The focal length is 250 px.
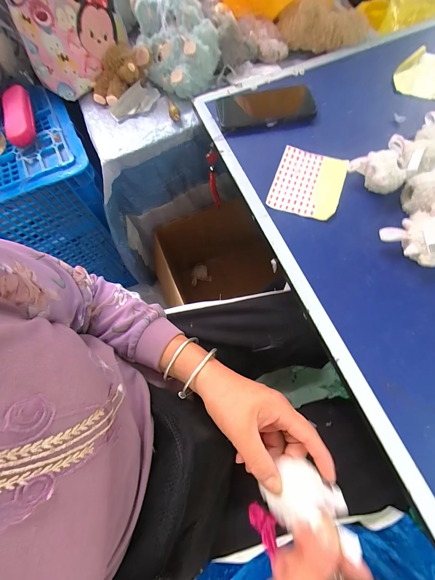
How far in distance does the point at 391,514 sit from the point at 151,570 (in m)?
0.297

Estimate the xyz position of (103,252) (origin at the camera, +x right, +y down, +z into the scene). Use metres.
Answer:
(-0.322, -0.106, 0.700)

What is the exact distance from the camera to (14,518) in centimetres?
15.1

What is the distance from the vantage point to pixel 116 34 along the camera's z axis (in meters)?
0.480

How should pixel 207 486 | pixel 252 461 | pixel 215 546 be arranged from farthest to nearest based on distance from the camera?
pixel 215 546 > pixel 207 486 > pixel 252 461

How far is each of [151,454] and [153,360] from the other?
0.339ft

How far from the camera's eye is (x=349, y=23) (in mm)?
477

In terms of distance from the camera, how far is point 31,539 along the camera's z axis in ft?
0.500

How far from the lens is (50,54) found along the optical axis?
1.463ft

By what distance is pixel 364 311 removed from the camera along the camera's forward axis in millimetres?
302

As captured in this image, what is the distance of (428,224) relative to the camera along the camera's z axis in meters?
0.301

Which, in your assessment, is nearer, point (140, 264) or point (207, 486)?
point (207, 486)

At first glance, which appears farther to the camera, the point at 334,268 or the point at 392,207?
the point at 392,207

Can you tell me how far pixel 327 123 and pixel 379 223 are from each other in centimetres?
20.4

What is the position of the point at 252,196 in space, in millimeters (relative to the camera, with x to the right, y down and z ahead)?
(55, -144, 381)

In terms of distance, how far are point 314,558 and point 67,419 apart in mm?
221

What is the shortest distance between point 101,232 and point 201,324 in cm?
38.7

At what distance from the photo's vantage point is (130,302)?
0.340 m

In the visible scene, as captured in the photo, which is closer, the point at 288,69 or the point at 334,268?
the point at 334,268

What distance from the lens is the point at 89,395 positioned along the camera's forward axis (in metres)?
0.214

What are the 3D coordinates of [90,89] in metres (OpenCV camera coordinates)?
(-0.251, -0.396, 0.489)

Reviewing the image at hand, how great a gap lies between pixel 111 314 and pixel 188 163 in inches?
15.10

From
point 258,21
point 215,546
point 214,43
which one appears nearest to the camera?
point 215,546
